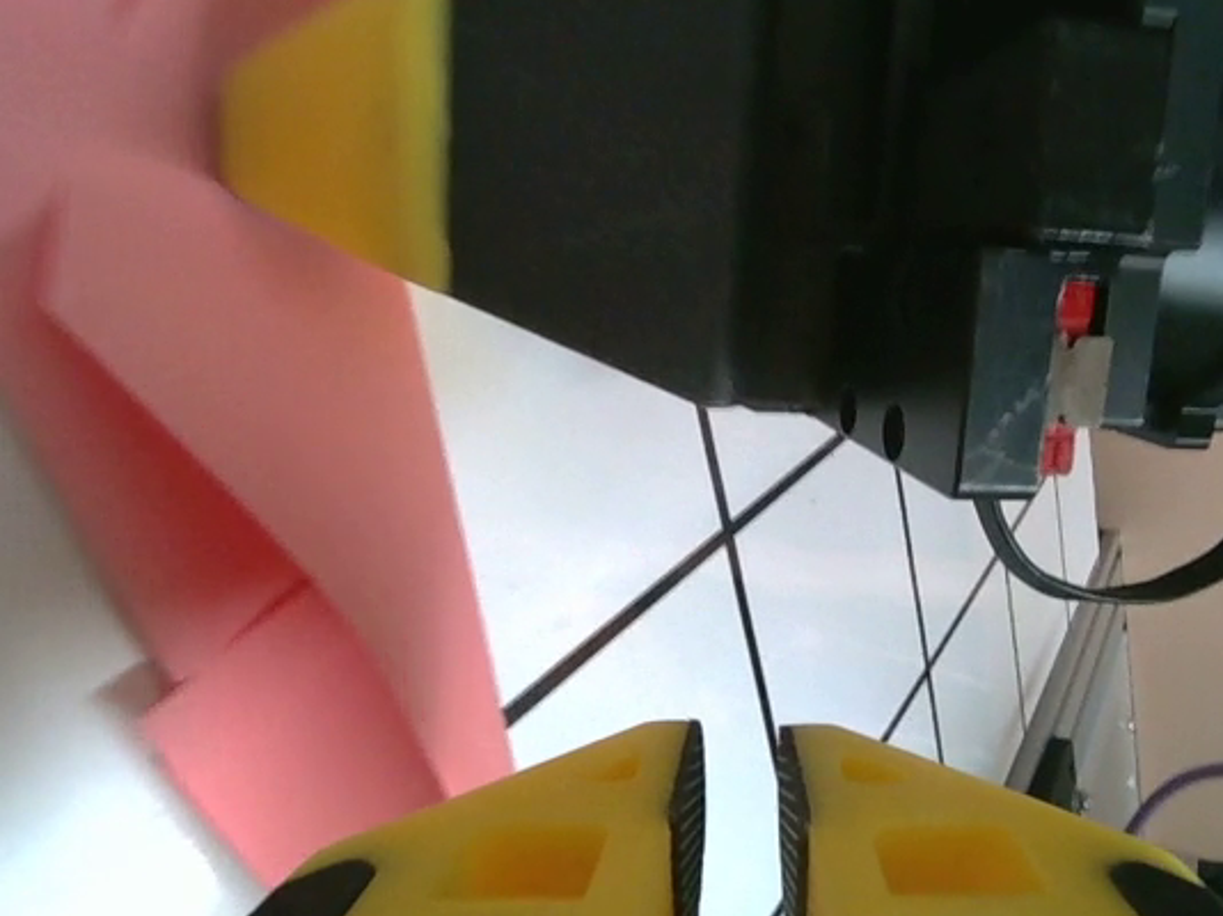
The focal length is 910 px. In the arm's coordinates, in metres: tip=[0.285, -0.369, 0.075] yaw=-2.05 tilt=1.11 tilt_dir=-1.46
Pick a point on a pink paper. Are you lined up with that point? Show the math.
Pink paper: at (287, 743)
Spot straight below the gripper: (346, 690)
Gap right in the picture: about -0.008 m
Gap up in the picture: about -0.005 m
Picture right, in the arm's axes = (cos(yaw), sin(yaw)) = (cos(-2.05), sin(-2.05)) = (-0.461, -0.887)
Picture up, in the arm's axes = (-sin(yaw), cos(yaw)) = (0.887, -0.461)
Move = gap right * picture right + gap up * picture up = -0.008 * (-0.461, -0.887) + (-0.005) * (0.887, -0.461) = (-0.001, 0.009) m
New position = tip + move = (0.285, -0.369) + (-0.001, 0.009) = (0.284, -0.360) m
Length of the move = sqrt((-0.001)^2 + 0.009^2) = 0.009 m
Lined up (within 0.02 m)? 0.009 < 0.02, so yes
